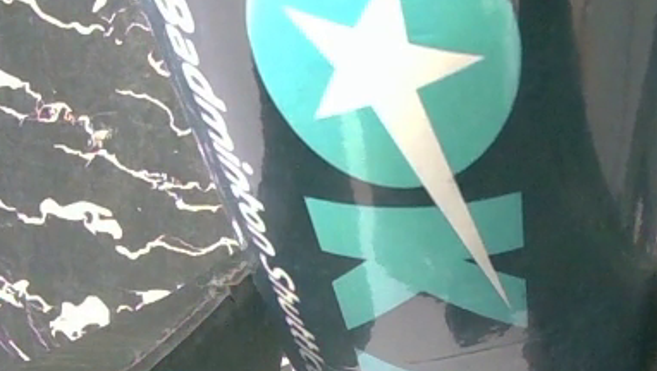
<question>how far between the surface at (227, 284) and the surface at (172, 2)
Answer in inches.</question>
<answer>~2.2 inches</answer>
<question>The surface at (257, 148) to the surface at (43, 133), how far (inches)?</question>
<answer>~13.6 inches</answer>
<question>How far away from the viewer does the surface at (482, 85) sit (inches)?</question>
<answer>~2.9 inches</answer>
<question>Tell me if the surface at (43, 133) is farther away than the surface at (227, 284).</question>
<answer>yes</answer>
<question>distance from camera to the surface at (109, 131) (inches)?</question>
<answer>~15.0 inches</answer>
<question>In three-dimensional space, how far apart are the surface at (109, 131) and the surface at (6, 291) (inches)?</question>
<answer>~4.4 inches</answer>
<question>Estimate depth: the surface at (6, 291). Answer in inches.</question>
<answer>~16.8 inches</answer>
